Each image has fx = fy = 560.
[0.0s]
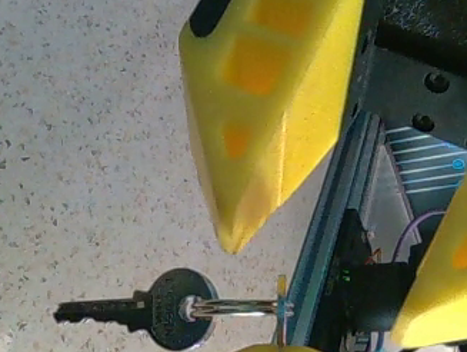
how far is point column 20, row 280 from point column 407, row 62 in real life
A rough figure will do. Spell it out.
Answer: eighteen centimetres
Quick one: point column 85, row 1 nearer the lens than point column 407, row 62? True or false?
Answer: false
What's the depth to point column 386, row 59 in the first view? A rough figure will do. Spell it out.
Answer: fourteen centimetres
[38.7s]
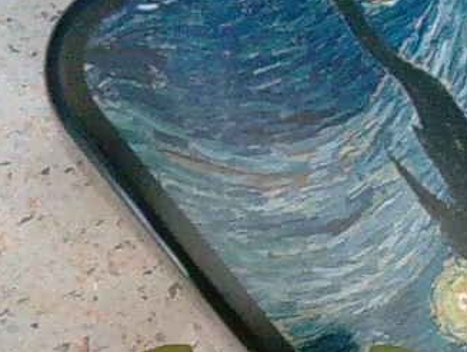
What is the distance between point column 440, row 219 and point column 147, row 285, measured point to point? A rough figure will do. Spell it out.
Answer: nine centimetres
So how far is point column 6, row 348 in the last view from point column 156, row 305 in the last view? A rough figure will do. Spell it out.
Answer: four centimetres
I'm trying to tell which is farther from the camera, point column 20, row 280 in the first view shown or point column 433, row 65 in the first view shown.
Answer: point column 20, row 280 in the first view shown
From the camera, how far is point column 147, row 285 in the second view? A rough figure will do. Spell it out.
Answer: seventeen centimetres
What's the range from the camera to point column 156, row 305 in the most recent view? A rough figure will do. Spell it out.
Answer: seventeen centimetres
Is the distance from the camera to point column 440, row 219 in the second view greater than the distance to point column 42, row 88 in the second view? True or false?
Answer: false
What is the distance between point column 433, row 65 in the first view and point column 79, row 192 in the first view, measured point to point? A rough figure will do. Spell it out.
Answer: eighteen centimetres
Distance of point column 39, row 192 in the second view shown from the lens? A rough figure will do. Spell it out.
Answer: sixteen centimetres
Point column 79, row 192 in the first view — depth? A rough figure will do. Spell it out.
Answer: twenty-seven centimetres
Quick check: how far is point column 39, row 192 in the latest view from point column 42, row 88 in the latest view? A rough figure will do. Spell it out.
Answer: three centimetres
